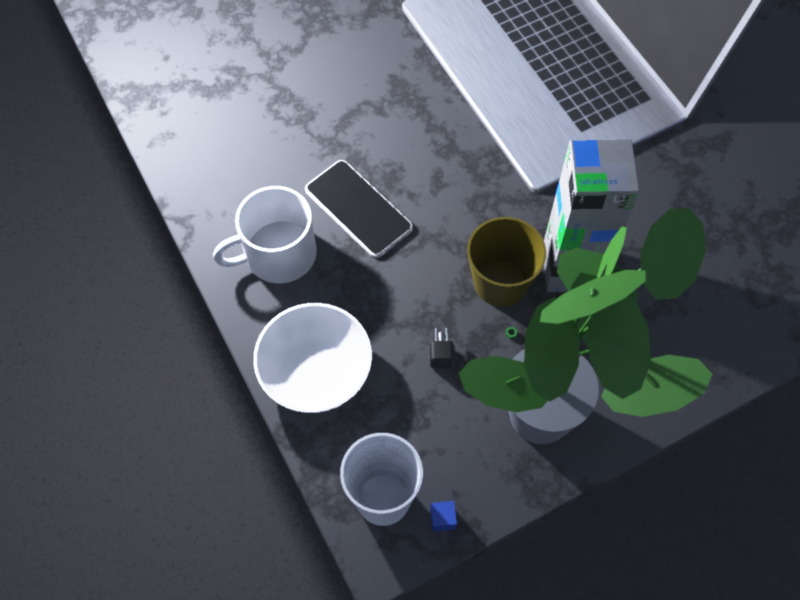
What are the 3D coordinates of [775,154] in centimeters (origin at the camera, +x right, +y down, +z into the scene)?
(49.4, -19.1, 130.7)

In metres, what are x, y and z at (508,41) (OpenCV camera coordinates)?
(0.150, -0.358, 1.375)

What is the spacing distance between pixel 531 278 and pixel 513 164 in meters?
0.220

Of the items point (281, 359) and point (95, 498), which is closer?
point (281, 359)

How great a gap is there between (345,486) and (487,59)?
2.142 feet

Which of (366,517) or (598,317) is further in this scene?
(366,517)

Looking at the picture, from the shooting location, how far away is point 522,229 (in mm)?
1176

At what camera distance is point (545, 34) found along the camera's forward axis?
137.9 cm

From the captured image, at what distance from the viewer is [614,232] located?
1.088 meters

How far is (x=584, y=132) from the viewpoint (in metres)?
1.308

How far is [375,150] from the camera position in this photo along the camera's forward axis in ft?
4.301

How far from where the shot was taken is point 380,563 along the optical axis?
42.39 inches

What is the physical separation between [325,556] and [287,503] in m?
0.119

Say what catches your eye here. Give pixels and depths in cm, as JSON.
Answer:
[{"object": "laptop", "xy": [579, 67], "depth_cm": 135.5}, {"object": "block", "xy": [443, 516], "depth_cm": 107.3}]

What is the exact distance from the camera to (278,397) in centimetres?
113.6

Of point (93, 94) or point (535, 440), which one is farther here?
point (93, 94)

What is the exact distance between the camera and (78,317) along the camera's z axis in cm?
196.5

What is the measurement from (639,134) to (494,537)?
566 mm
